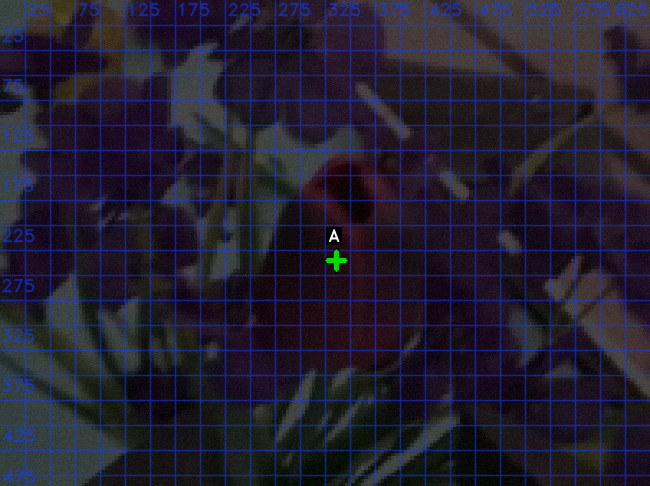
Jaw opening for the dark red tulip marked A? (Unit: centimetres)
3.2 cm
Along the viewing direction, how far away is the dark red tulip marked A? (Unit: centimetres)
13.2 cm
